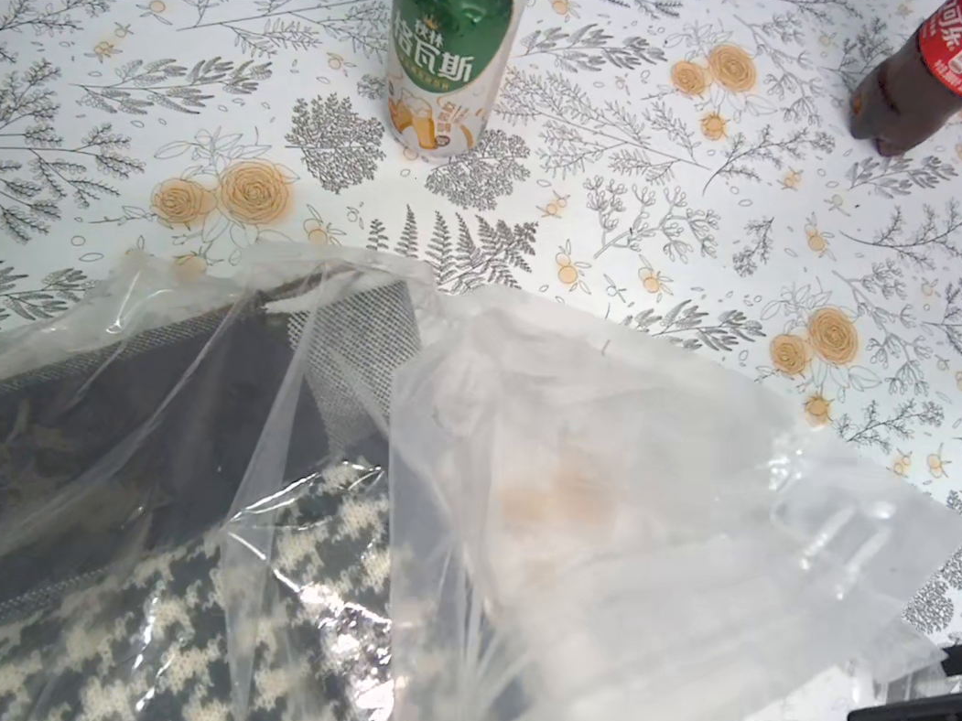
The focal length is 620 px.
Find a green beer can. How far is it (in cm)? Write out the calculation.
Location: (458, 29)
Edges: (391, 15), (517, 28)
Span in the image = √((517 − 391)² + (28 − 15)²) = 127 px
Actual span ≈ 6.2 cm
Depth = focal length × actual span ÷ span in the image = 620 × 6.2 ÷ 127 = 30.3 cm
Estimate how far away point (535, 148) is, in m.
0.405
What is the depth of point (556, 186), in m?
0.402
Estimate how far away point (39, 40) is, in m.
0.350
